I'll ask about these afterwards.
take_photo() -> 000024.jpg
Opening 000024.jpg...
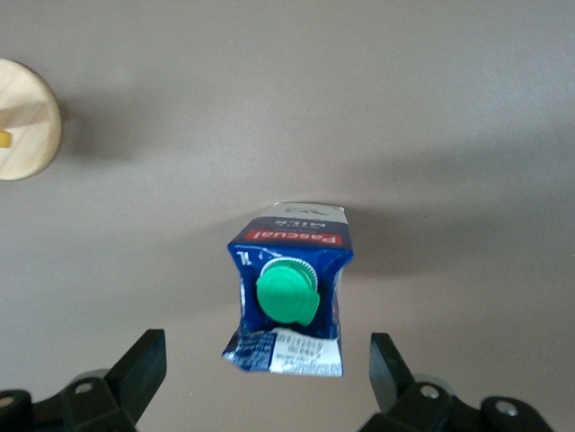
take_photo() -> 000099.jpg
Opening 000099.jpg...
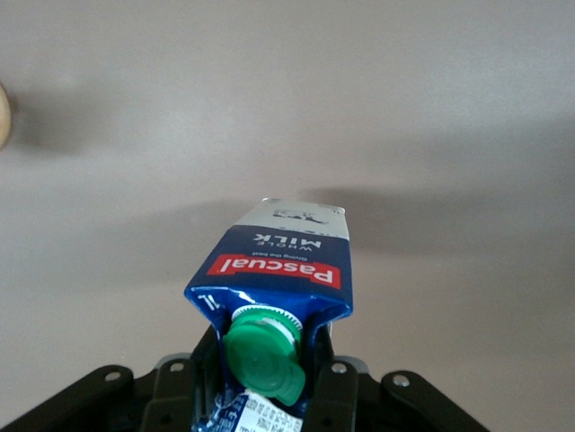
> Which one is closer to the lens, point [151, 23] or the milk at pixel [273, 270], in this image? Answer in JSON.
{"result": "milk at pixel [273, 270]"}
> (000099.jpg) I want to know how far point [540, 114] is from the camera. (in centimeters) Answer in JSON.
{"result_cm": 39.5}
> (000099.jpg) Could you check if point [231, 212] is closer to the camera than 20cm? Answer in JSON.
{"result": false}
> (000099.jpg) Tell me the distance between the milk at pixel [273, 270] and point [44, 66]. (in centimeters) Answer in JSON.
{"result_cm": 44.5}
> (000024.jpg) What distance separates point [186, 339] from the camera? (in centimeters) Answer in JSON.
{"result_cm": 42.0}
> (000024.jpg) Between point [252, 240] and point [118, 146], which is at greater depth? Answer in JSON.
{"result": "point [118, 146]"}
